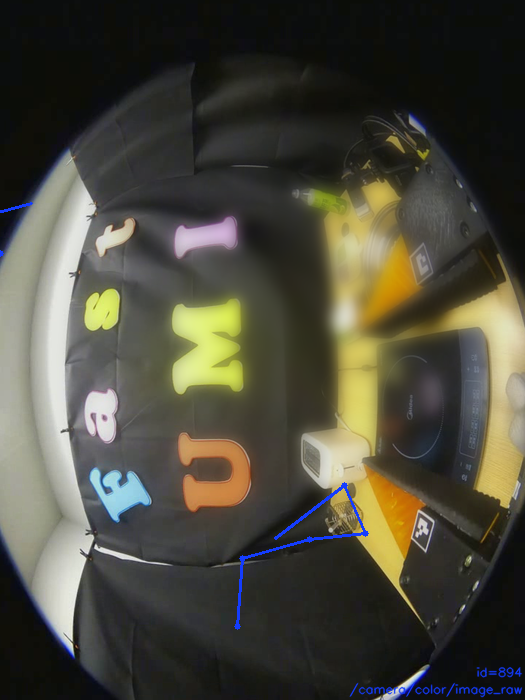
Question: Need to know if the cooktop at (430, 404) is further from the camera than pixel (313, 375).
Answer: No.

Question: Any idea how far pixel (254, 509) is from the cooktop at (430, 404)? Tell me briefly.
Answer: About 73.1 centimeters, straight-line.

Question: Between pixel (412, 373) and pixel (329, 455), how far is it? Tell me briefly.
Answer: approx 29.2 centimeters

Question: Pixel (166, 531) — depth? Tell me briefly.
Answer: 64.3 centimeters or so.

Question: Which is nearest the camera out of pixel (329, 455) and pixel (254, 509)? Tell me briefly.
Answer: The nearer one is pixel (329, 455).

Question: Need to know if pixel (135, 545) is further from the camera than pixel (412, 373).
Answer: Yes.

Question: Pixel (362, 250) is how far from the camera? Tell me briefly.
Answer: Maybe 52.5 centimeters.

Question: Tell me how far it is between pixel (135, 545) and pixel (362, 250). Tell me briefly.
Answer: 143.3 centimeters

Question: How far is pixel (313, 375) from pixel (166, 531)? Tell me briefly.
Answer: Close to 89.7 centimeters.

